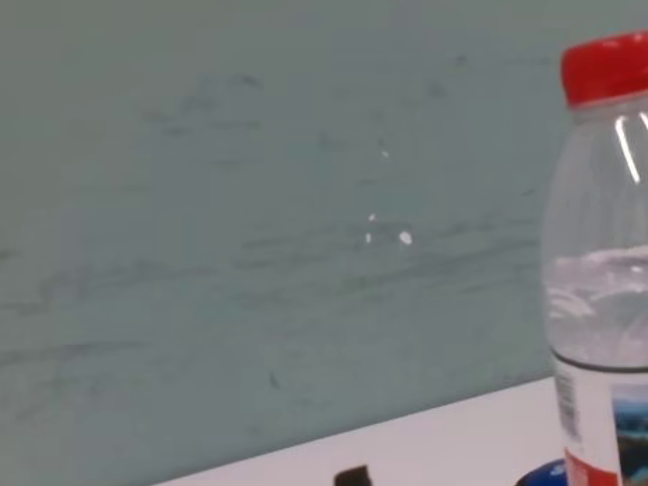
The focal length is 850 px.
In camera coordinates, the point at (412, 170) has a depth of 57 centimetres.
In camera coordinates, the point at (585, 375) has a depth of 27 centimetres.
In camera coordinates, the point at (148, 259) has a depth of 52 centimetres.
In camera coordinates, the point at (479, 206) has a depth of 58 centimetres.
In camera coordinates, the point at (204, 328) has a depth of 54 centimetres.
In camera coordinates, the point at (360, 81) has a depth of 55 centimetres.
distance from the point at (360, 81) to the point at (479, 206) is roughly 12 centimetres
Looking through the camera, the point at (14, 144) is about 50 centimetres away.
